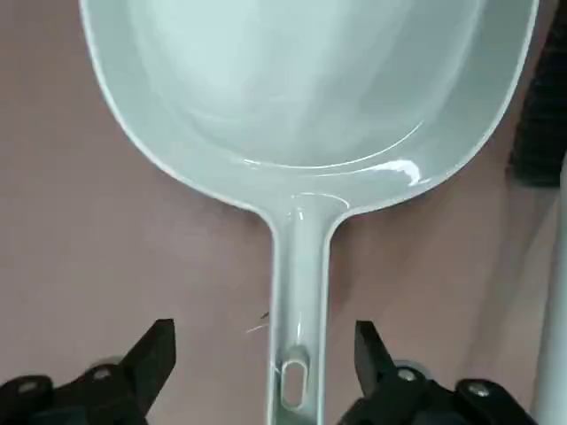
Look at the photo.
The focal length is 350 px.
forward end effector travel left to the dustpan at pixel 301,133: 7.3 centimetres
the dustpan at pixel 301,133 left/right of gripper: right
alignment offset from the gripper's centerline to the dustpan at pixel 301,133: right: 1.7 centimetres / up: 9.5 centimetres
